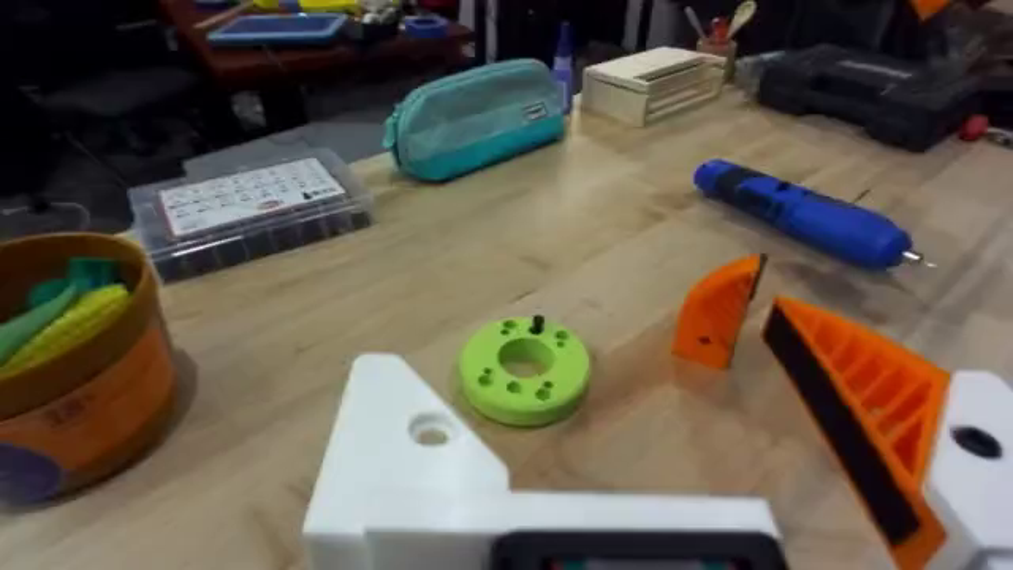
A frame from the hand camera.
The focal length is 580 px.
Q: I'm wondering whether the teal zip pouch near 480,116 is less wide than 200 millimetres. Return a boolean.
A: true
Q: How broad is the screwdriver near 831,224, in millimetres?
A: About 46 millimetres.
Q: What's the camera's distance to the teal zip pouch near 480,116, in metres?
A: Roughly 0.657 metres.
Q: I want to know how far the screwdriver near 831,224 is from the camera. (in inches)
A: Its depth is about 20.1 inches.
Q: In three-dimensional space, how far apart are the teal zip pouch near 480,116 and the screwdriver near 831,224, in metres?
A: roughly 0.376 metres
